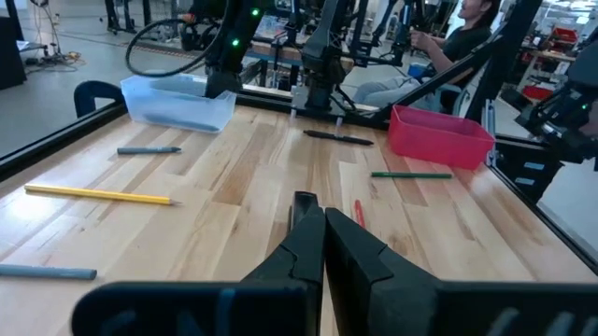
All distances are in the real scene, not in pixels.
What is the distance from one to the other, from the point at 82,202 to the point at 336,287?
1.213ft

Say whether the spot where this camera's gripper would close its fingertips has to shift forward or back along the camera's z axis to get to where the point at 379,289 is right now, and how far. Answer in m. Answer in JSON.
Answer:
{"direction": "back", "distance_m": 0.054}

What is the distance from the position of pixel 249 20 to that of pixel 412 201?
0.378m

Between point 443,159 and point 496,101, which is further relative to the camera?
point 496,101

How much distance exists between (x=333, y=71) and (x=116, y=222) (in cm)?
52.3

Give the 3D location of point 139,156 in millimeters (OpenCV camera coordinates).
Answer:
(-242, -21, 452)

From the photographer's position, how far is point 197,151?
492 millimetres

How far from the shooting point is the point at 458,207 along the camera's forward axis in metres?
0.465

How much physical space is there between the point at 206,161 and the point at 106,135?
0.177m

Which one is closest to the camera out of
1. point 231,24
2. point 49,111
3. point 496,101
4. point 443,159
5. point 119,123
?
point 231,24

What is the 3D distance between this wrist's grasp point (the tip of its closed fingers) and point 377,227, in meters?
0.301

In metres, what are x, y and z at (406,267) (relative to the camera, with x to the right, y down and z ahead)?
(0.022, 0.020, 0.064)

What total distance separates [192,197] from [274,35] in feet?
5.312

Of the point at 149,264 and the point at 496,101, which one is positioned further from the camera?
the point at 496,101

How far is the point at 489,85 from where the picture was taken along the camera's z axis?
25.95 inches

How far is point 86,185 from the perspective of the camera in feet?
1.223

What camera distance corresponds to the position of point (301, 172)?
487 millimetres

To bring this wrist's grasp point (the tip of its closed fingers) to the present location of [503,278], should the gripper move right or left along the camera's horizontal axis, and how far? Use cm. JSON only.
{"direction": "right", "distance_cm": 22.2}

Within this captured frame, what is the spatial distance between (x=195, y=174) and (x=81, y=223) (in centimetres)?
15.1

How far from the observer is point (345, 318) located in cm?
7.7

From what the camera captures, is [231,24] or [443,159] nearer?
[231,24]

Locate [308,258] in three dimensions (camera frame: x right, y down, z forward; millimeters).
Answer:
(2, 20, 68)

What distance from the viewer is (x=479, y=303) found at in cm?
3.5

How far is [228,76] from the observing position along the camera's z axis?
0.526 m

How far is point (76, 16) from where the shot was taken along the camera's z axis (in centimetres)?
461.3

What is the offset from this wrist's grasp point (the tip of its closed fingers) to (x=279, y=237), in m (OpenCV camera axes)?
(-0.034, 0.058, 0.238)

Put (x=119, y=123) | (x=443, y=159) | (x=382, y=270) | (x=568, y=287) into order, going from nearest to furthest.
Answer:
1. (x=568, y=287)
2. (x=382, y=270)
3. (x=119, y=123)
4. (x=443, y=159)
